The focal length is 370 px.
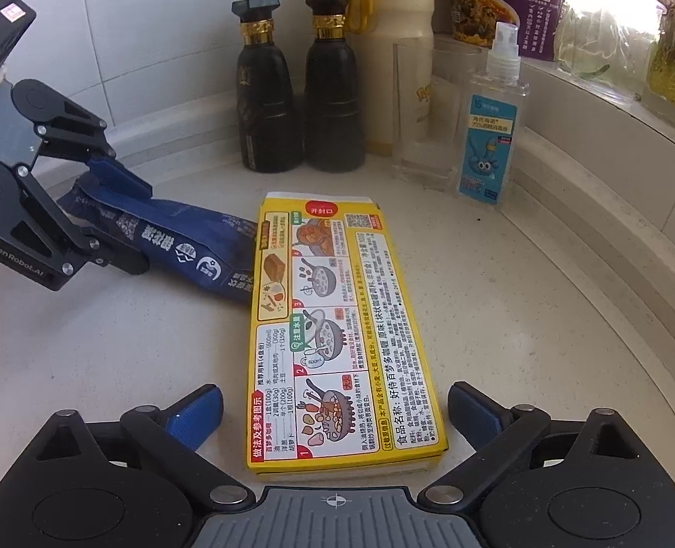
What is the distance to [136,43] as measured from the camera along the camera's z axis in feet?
0.78

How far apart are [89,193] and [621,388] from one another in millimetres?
344

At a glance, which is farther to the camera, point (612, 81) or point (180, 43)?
point (180, 43)

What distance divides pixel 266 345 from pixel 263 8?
23.2cm

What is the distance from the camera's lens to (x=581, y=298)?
7.44 inches

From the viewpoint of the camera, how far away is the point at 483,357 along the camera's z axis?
164 mm

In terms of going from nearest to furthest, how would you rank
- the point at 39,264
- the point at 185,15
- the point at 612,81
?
the point at 39,264 → the point at 612,81 → the point at 185,15

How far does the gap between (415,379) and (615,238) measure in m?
0.15

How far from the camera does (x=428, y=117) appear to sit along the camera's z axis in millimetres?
270

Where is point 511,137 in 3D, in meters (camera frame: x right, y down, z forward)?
(0.110, -0.088, 0.207)

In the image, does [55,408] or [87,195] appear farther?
[87,195]

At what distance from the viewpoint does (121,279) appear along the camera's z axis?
0.21m

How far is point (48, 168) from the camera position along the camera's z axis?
26.0 cm

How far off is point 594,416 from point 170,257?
206mm

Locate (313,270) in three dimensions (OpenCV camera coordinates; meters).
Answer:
(-0.011, -0.001, 0.163)

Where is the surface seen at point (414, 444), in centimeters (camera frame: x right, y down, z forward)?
(2.6, 5.7, 11.5)

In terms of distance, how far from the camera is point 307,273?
0.532 ft

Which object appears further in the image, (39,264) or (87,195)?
(87,195)

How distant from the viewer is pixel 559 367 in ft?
0.51

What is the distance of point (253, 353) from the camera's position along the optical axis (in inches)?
5.43

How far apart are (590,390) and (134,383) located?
0.734ft

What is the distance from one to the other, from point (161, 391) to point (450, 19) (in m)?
0.35

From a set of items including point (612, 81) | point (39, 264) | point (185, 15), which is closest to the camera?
point (39, 264)
